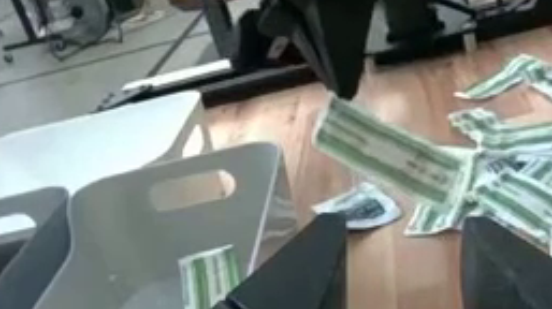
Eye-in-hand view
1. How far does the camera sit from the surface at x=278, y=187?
Around 0.396 m
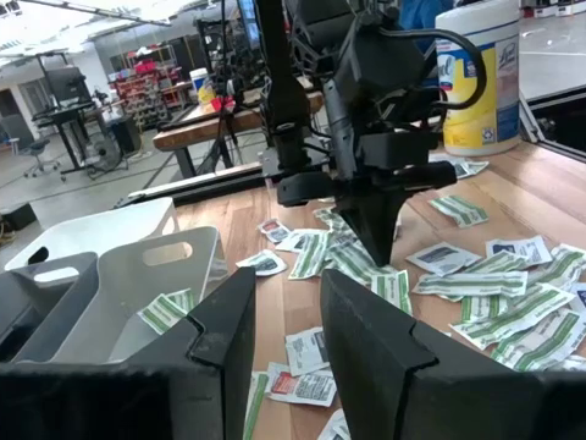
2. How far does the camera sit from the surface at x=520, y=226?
Around 0.446 m
